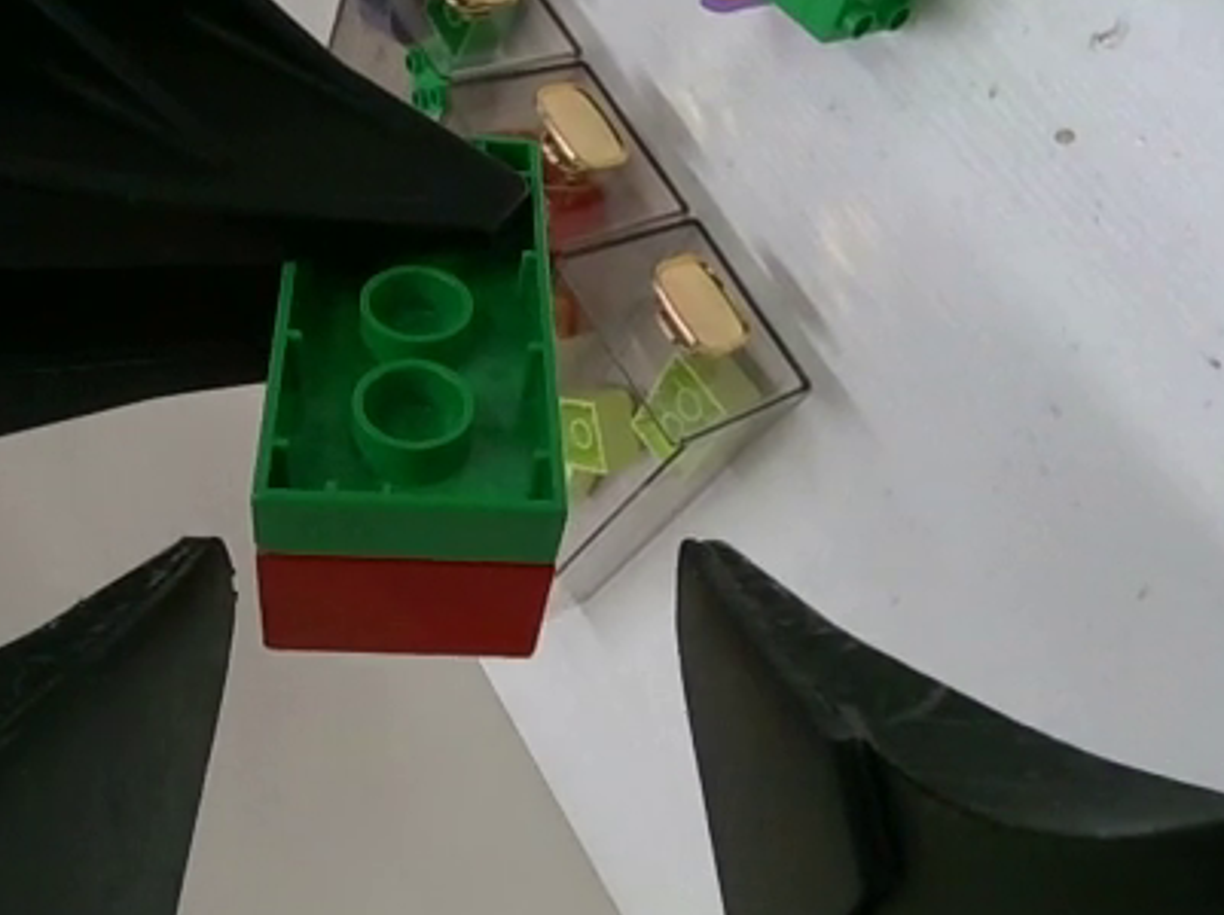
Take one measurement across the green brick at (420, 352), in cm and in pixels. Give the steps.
Physical size ~ 3.1 cm
Endpoints: (273, 352), (554, 352)
Size in pixels = 554 - 273 = 281 px
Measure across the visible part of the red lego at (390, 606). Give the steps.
Physical size ~ 3.1 cm
Endpoints: (259, 602), (543, 611)
Size in pixels = sqrt((543 - 259)**2 + (611 - 602)**2) = 284 px
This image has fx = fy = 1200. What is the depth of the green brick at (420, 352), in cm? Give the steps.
Distance = focal length * physical size / size in pixels = 1200 * 3.1 / 281 = 13.2 cm
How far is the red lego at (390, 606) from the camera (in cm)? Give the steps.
Distance = focal length * physical size / size in pixels = 1200 * 3.1 / 284 = 13.1 cm
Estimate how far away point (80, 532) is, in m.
0.684
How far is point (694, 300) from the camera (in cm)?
40.6
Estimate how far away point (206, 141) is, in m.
0.135
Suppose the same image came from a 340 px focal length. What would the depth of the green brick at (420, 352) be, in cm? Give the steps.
Distance = focal length * physical size / size in pixels = 340 * 3.1 / 281 = 3.8 cm
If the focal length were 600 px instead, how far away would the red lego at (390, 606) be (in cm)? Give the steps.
Distance = focal length * physical size / size in pixels = 600 * 3.1 / 284 = 6.5 cm
